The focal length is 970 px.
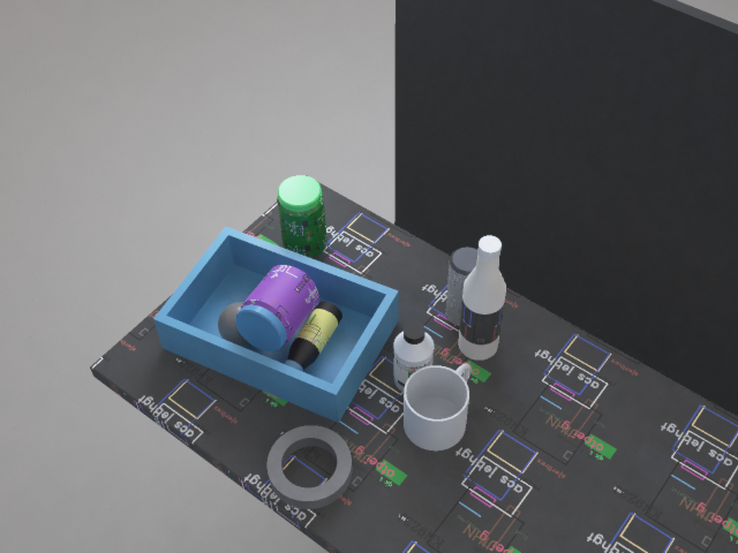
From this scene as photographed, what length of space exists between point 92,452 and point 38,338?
0.383 meters

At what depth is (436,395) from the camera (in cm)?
140.8

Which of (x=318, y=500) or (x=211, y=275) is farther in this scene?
(x=211, y=275)

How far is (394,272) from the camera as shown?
156.3cm

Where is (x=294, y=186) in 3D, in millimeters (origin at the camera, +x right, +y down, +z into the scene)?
(-115, -140, 1507)

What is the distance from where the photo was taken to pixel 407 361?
53.33 inches

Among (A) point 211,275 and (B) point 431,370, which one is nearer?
(B) point 431,370

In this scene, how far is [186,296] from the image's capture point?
146.1 centimetres

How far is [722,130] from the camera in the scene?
4.677 feet

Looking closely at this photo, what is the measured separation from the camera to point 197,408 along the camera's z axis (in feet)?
4.627

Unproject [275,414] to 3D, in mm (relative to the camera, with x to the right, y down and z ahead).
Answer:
(-135, 198, 1402)

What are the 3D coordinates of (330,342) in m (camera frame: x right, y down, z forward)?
(-0.058, 0.100, 1.475)

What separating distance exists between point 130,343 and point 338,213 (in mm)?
407

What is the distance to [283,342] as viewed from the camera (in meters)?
1.376

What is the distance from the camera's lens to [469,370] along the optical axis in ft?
4.532

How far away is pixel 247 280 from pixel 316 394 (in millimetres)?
279

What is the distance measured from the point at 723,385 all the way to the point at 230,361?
937 millimetres

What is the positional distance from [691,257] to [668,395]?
1.052 feet

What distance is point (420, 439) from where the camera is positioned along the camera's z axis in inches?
53.01

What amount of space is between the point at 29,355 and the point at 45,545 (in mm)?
525
